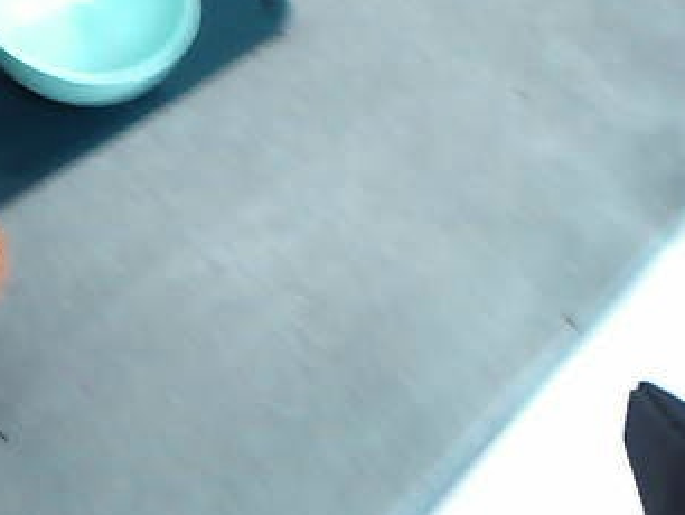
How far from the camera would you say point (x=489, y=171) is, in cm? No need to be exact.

64 centimetres

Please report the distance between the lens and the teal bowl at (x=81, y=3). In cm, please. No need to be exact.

58 centimetres

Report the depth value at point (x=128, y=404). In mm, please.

497 millimetres

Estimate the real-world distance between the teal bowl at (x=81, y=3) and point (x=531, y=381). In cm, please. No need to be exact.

34 centimetres

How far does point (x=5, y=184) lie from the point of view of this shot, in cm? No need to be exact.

53 centimetres

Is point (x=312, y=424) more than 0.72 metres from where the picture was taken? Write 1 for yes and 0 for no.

0

